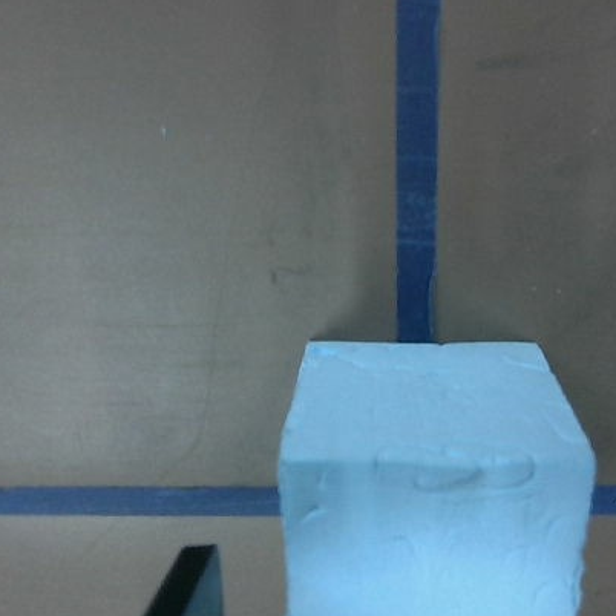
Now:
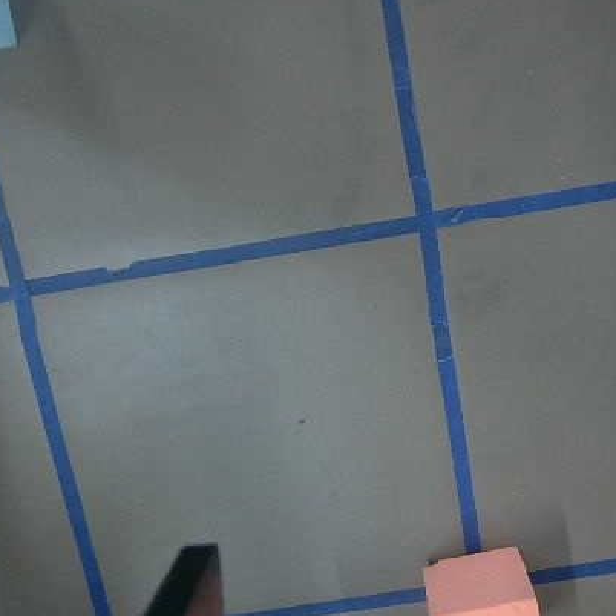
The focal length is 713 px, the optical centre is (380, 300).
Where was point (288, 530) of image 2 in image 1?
out of view
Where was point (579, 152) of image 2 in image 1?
out of view
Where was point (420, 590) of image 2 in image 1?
out of view
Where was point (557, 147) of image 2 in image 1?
out of view
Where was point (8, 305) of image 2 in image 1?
out of view
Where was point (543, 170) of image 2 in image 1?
out of view
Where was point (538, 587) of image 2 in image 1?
out of view
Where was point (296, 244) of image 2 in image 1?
[145, 499]
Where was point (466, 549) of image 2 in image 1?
out of view
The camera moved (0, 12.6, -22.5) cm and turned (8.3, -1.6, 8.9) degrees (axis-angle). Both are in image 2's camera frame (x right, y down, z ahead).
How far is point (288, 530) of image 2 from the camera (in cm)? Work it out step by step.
In image 1: out of view, so can't triangulate
Depth ≈ 45.0 cm
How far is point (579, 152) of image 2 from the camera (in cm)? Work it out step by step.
In image 1: out of view, so can't triangulate
Depth ≈ 40.4 cm
